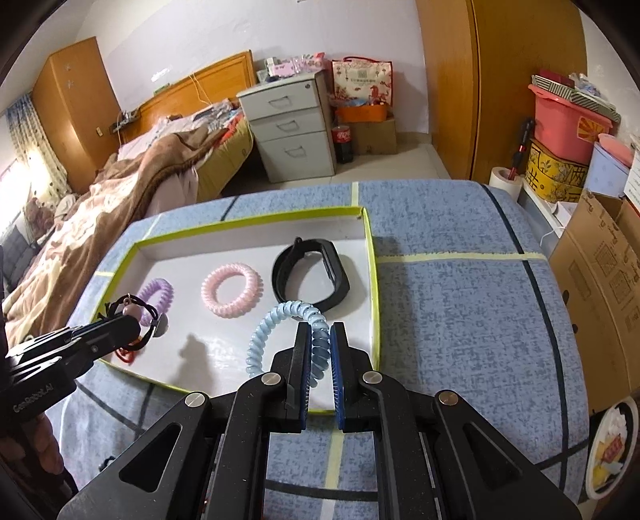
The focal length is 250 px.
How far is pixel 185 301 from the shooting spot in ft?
0.666

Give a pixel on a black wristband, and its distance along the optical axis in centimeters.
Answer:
[310,274], 19.3 centimeters

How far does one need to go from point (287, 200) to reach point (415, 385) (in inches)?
8.85

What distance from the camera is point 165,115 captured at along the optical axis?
1.342 meters

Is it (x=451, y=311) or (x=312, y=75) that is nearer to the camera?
(x=451, y=311)

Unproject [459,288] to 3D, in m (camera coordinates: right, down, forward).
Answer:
(0.102, 0.014, 0.158)

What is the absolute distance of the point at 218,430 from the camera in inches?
2.44

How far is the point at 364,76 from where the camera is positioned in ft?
3.374

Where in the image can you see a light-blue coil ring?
[276, 332]

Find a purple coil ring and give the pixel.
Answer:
(164,294)

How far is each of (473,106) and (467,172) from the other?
0.932ft

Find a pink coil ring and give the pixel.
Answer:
(232, 290)

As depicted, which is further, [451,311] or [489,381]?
[451,311]

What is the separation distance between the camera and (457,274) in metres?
0.165

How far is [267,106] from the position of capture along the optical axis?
973 mm

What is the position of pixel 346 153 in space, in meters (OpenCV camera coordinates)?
(0.161, -0.661, 1.291)

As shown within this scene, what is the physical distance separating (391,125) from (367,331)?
1.404 metres

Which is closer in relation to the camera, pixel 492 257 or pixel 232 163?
pixel 492 257

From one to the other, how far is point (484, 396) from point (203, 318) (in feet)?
0.699

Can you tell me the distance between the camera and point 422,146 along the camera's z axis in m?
1.363

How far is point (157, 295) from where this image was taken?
0.704 feet
